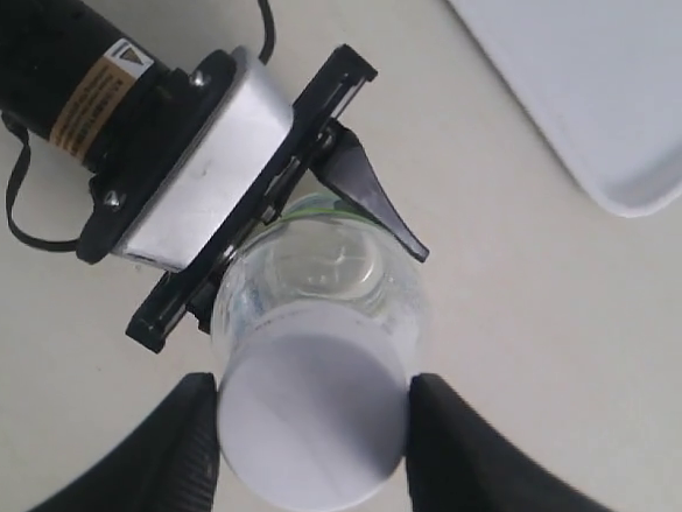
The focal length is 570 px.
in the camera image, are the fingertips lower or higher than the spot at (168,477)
higher
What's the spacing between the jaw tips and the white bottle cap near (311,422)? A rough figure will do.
2cm
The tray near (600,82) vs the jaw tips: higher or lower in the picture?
higher
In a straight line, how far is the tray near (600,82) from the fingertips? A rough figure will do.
33cm
